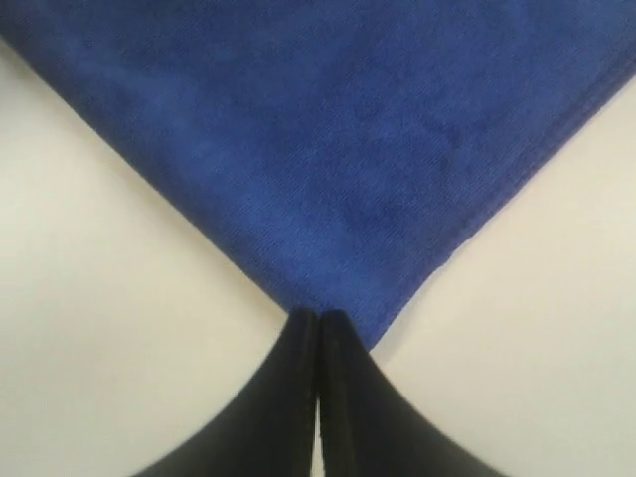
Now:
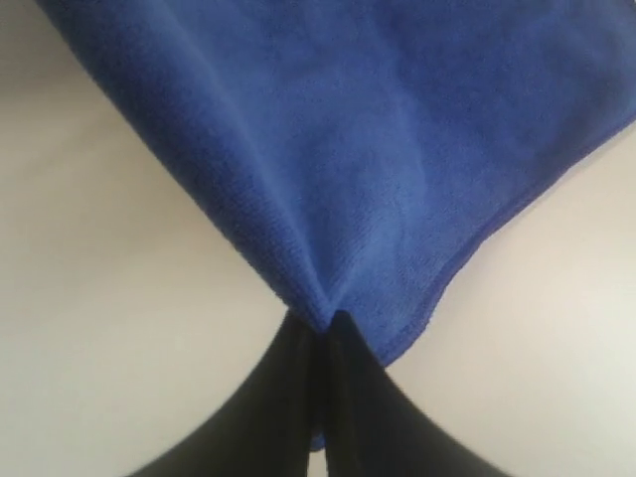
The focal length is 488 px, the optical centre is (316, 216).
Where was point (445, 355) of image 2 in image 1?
[422, 372]
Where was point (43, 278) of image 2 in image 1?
out of view
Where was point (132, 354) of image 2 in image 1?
[14, 434]
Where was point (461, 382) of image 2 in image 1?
[451, 406]
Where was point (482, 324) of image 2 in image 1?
[469, 320]
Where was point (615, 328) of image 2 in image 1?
out of view
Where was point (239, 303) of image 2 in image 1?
[133, 350]
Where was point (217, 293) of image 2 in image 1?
[102, 342]
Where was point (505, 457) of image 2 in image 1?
out of view
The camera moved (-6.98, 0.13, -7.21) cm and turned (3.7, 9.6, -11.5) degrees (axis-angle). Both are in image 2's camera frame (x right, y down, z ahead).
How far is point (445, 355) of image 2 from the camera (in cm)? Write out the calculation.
Match in image 1: (422, 372)
Lens distortion: small
Corrected for the turn = (422, 372) rotated by (-3.7, -9.6, 11.5) degrees = (304, 415)
Disparity in x = 304 - 445 = -141 px
Pixels from centre = 304 - 316 = -12 px
Depth = (focal length × move right - pixels from centre × move ahead) / disparity = (488 × (-6.98) - (-12) × (-7.21)) / (-141) = (-3406.24 - 86.52) / (-141) = -3492.76 / (-141) = 24.8 cm
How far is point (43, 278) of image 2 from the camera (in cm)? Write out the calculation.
Match in image 1: out of view, so can't triangulate
Estimated depth ≈ 22.5 cm
